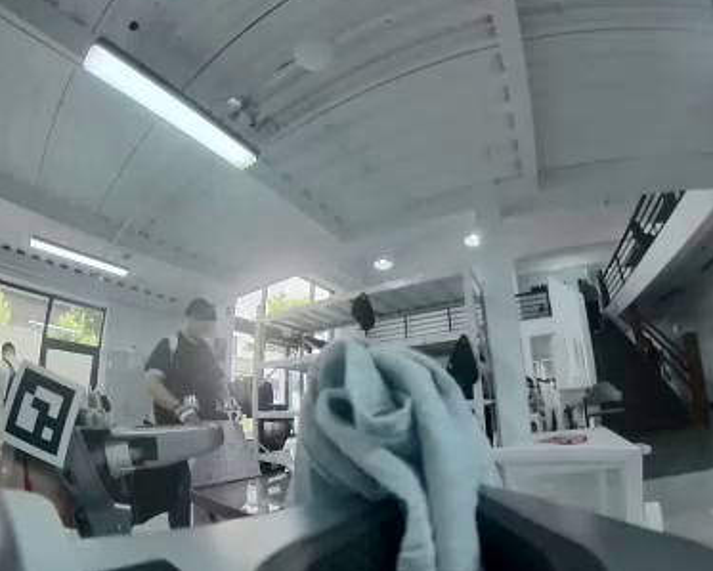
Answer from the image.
Q1. Pixel (x=297, y=274) is how far from the camera?
A1. 3.69m

Q2. In terms of depth, which comes first from the camera: pixel (x=440, y=96) or pixel (x=375, y=142)?
A2. pixel (x=440, y=96)

Q3. How far are pixel (x=440, y=96) and pixel (x=211, y=155) from each other?
A3. 1.79m

Q4. How far away does pixel (x=452, y=174) sit from the point where this was shot?
A4. 2.41m

Q5. Work out how far pixel (x=467, y=195) is from the camera's viewpoint.
A5. 2.47m

Q6. Work out how far pixel (x=467, y=195) is from pixel (x=375, y=142).
A6. 0.93m

